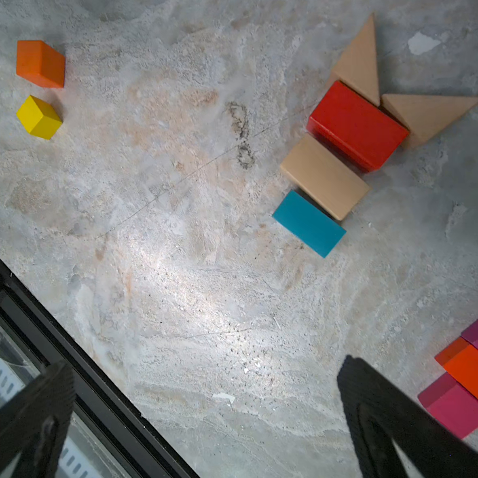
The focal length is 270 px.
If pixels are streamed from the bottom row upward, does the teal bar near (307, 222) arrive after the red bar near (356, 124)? no
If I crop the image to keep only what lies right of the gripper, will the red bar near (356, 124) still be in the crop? yes
